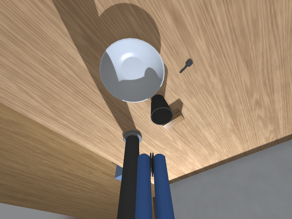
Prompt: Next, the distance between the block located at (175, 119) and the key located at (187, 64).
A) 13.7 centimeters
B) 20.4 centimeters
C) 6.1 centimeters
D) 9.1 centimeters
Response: B

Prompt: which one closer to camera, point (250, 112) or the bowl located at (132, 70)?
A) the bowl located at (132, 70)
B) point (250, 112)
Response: A

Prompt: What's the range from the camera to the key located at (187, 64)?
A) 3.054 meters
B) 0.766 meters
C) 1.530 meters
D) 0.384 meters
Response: D

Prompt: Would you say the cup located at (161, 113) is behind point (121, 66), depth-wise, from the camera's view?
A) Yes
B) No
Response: A

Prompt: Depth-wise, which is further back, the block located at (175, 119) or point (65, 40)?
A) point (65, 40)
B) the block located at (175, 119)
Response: B

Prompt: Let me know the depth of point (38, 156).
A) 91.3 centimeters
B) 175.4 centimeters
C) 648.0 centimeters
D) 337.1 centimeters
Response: B

